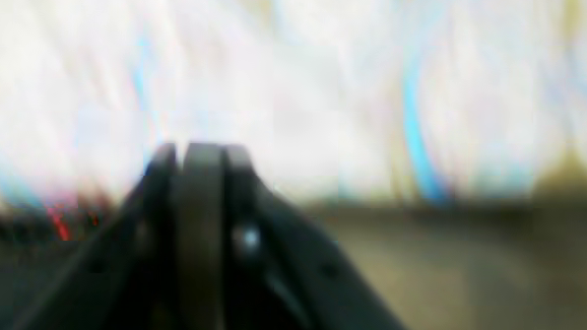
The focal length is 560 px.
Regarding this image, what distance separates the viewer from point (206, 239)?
0.301 ft

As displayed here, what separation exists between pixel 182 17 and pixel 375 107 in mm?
66

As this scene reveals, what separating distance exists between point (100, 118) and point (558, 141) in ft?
0.45

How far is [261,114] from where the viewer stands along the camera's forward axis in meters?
0.18

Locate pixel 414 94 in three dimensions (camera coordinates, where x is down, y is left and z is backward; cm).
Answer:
(-2.0, -3.4, -17.3)

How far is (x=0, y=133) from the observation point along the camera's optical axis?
0.18 m

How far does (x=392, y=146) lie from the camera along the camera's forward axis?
0.568 ft

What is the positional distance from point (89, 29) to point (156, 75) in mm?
28

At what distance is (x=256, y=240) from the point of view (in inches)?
3.54

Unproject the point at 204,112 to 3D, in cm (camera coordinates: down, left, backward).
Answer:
(-1.7, 2.9, -17.7)

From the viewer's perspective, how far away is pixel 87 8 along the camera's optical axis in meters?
0.18

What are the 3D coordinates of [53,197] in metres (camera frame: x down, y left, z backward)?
(0.011, 0.082, -0.181)

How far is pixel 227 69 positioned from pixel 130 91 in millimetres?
33

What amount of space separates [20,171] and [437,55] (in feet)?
0.46

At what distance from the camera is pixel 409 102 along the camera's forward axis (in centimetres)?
17.3

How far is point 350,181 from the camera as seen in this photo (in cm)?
17.3

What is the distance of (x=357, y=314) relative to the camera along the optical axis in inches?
2.92

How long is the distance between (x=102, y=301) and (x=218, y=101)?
11.2 cm
